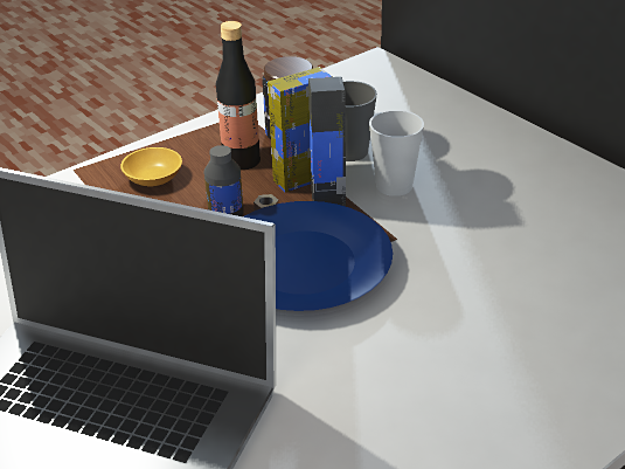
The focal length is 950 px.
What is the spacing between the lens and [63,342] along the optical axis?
3.886 ft

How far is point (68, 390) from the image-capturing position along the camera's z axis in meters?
1.117

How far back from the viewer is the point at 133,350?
1165mm

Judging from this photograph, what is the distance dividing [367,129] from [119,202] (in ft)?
1.789

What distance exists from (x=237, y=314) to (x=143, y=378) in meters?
0.150

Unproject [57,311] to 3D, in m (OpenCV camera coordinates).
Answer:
(-0.313, 0.095, 1.179)

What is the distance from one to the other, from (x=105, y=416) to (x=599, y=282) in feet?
2.174

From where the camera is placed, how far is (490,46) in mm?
1643

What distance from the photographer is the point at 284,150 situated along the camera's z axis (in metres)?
1.411

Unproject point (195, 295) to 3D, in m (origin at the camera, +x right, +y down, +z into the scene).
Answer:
(-0.133, 0.069, 1.085)

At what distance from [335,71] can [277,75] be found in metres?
0.297

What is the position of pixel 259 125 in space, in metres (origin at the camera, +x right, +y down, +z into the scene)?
(-0.089, -0.184, 1.619)

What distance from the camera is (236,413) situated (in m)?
1.082

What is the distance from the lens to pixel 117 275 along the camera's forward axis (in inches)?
43.83

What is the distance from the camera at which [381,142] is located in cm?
138.5

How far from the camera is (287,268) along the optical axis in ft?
4.268
